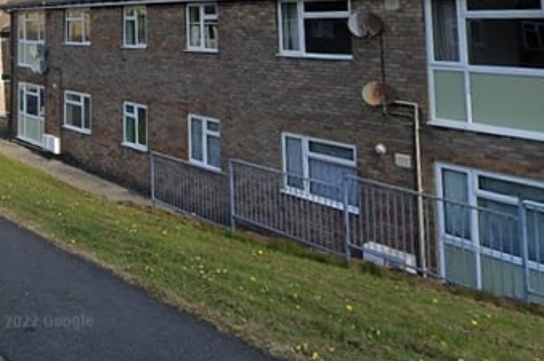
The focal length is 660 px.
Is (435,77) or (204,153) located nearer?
(435,77)

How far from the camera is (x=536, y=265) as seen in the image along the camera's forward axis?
8540mm

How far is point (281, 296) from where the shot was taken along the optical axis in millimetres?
7017

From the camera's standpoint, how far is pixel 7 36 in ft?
114

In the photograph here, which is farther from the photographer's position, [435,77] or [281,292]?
[435,77]

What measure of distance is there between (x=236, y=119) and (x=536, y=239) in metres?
7.23

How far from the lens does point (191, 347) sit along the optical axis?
5648 mm

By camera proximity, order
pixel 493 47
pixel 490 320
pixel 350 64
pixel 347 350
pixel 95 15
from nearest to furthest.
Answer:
1. pixel 347 350
2. pixel 490 320
3. pixel 493 47
4. pixel 350 64
5. pixel 95 15

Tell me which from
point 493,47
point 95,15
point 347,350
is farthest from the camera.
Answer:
point 95,15

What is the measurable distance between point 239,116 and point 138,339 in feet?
27.9

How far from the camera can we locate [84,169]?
2045cm

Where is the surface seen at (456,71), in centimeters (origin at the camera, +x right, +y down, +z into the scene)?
(266, -157, 943)

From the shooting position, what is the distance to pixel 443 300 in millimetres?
7422

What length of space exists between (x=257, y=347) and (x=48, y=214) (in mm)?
7174

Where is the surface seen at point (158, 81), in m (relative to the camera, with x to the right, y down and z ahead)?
(-2.87, -2.51, 16.61)

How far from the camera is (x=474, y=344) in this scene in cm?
579

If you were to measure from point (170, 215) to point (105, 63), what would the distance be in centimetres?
723

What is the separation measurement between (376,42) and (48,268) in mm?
5968

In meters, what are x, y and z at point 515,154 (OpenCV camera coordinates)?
(3.24, -0.35, 8.76)

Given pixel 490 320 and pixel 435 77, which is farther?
pixel 435 77

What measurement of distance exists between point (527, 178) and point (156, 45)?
1057 cm

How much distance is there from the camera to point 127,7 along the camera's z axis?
57.6ft

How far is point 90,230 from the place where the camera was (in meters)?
10.2
